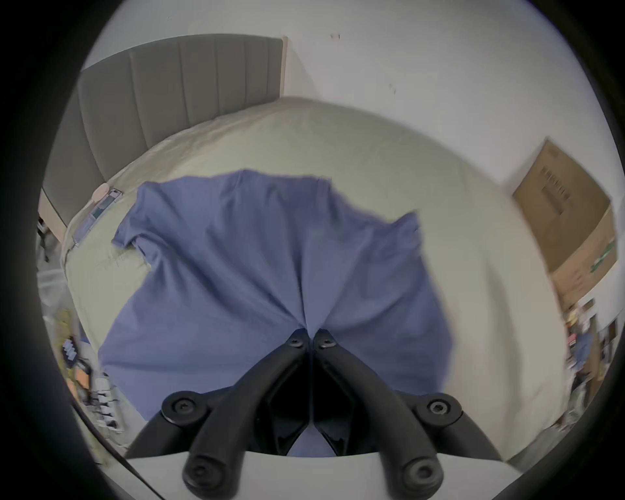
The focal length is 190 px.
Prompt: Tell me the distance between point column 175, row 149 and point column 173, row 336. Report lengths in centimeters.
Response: 46.3 cm

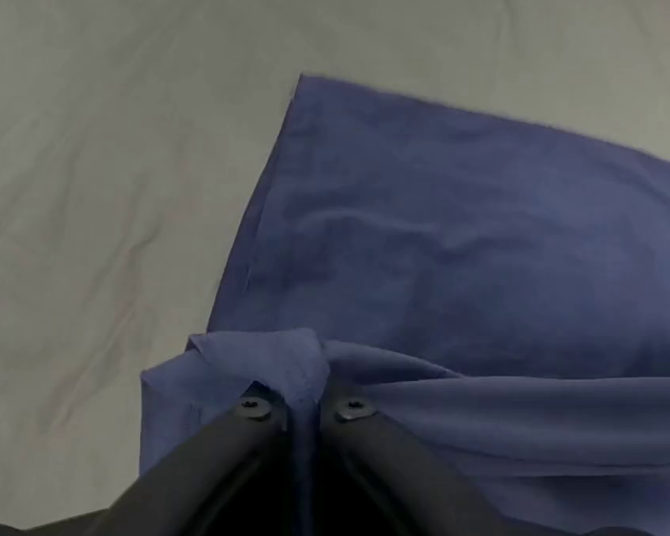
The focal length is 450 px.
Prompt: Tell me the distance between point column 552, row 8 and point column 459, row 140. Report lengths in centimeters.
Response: 31.1 cm

